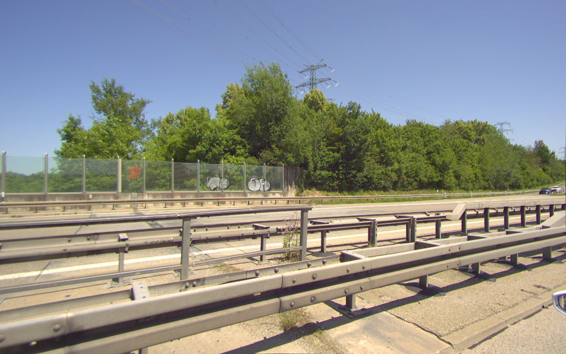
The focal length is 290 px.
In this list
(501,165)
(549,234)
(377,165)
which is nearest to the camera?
(549,234)

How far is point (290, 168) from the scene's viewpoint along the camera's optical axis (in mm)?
32105

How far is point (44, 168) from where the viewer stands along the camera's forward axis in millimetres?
18567

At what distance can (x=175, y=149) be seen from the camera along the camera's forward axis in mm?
28216

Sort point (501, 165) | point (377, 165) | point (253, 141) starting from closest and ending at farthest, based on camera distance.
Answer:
point (253, 141)
point (377, 165)
point (501, 165)

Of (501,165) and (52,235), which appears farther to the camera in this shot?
(501,165)

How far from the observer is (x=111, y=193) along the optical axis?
20.4 metres

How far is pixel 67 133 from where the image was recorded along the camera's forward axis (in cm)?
2587

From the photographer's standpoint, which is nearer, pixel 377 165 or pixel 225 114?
pixel 225 114

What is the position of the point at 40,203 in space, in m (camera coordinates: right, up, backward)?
(-14.68, -1.38, -17.41)

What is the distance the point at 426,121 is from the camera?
170 ft

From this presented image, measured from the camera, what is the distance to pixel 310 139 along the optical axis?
3401 centimetres

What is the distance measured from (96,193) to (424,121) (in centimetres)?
5092

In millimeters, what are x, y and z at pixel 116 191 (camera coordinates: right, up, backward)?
(-11976, -838, -20593)

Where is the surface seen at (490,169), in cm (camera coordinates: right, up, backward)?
(4737, 221, -6713)

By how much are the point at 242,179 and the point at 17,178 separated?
64.5 ft

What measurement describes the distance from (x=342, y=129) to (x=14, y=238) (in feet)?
104

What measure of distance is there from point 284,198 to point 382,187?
20.0 metres

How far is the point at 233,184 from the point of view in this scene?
28.0 meters

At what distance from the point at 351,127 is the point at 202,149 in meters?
17.8

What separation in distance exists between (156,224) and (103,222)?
8.51 feet

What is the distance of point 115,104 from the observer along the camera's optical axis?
37.8 meters

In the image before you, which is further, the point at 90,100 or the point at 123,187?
the point at 90,100
